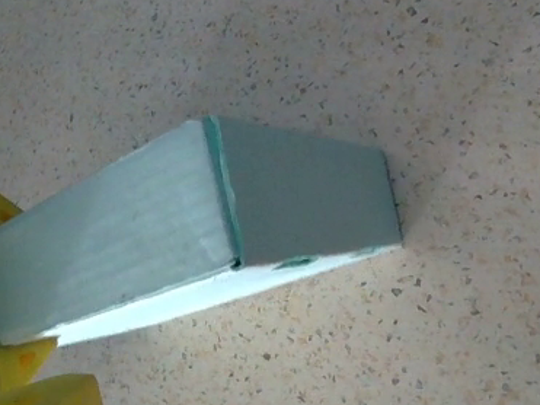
Query: what depth is point (425, 268) at
Roughly is fine.
Result: Relative to the camera, point (425, 268) sits at a depth of 217 mm.
Query: Judge whether point (56, 121) lies more than 500 mm away from the camera. Yes or no?
Result: No.
Query: Work out how far point (363, 341) is from the camera's viewpoint. Roughly is fine.
Result: The range from the camera to point (363, 341) is 231 mm.
Query: Kindly provide the distance between point (425, 268) and point (382, 203). Roughly is fine.
Result: As the crow flies, point (425, 268) to point (382, 203) is 31 mm.
Query: Could you estimate how far point (366, 204) is from the camera? Roughly is fine.
Result: Along the camera's viewing axis, point (366, 204) is 206 mm out.
Query: From the camera, how far is point (402, 142)? Roughly is fine.
Result: The depth of point (402, 142) is 226 mm.
Query: Is point (494, 42) more distant from the camera than 130 mm? Yes or no?
Result: Yes.
Query: How far from the camera would you say point (382, 203) is? Roughly is fine.
Result: The distance from the camera to point (382, 203) is 217 mm.
